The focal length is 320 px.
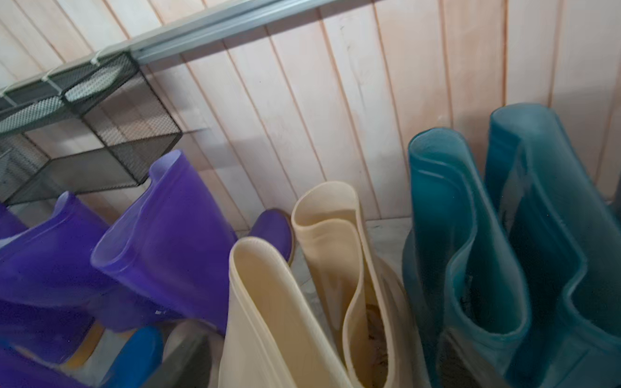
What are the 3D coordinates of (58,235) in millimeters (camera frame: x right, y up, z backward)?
(-333, -50, -442)

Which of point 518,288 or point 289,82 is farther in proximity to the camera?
point 289,82

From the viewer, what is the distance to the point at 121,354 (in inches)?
21.51

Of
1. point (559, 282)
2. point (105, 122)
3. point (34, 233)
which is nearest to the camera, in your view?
point (559, 282)

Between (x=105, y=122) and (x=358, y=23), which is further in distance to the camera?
(x=105, y=122)

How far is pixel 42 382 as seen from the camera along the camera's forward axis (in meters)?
0.321

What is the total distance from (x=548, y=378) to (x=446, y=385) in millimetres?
166

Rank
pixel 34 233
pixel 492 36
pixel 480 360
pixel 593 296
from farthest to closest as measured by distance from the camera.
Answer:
pixel 34 233, pixel 492 36, pixel 593 296, pixel 480 360

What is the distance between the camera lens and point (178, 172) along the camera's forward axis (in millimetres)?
385

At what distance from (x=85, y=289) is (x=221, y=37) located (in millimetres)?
404

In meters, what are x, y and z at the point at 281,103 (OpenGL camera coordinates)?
(-0.046, 0.135, -0.492)

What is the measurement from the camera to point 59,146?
633 millimetres

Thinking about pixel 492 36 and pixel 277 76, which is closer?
pixel 492 36

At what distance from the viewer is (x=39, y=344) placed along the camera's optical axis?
555 millimetres

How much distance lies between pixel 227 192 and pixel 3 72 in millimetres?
436

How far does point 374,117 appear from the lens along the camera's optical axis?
1.506 ft

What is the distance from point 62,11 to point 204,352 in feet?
1.917

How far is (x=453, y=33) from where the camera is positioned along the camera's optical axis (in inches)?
13.99

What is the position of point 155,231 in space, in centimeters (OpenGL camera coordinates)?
(-16.1, -3.5, -34.2)

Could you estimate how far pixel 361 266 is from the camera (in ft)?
0.778

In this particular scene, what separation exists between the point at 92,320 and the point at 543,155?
74.1cm

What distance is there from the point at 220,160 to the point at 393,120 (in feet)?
1.092

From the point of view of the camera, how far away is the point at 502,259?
18.0cm
